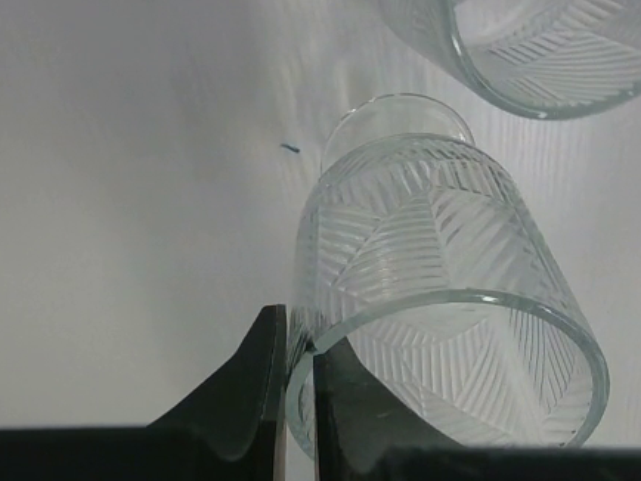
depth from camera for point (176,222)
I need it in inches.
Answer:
approx. 10.1 inches
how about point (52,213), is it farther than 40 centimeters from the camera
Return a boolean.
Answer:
false
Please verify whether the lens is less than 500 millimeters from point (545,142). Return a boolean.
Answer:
true
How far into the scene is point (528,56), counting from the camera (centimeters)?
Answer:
approx. 24.6 centimeters
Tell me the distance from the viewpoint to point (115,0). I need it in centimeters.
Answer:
approx. 21.0 centimeters
